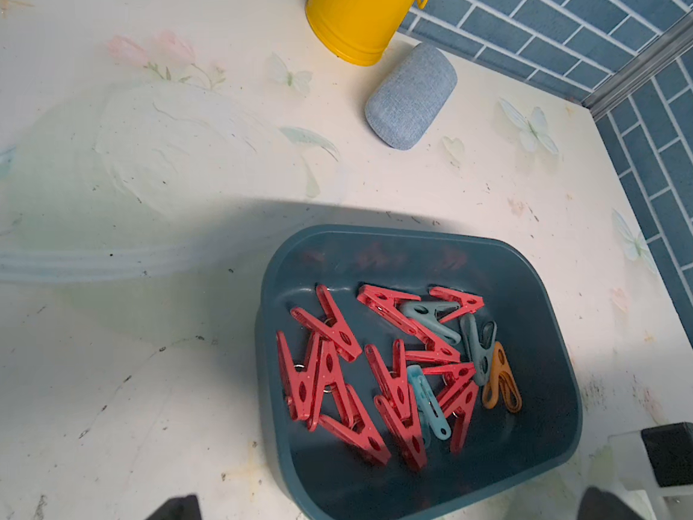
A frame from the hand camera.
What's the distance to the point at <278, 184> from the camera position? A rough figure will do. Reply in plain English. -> 13 inches or so.
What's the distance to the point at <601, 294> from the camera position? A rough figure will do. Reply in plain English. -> 19 inches or so.
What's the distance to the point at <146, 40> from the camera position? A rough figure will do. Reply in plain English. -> 13 inches or so.
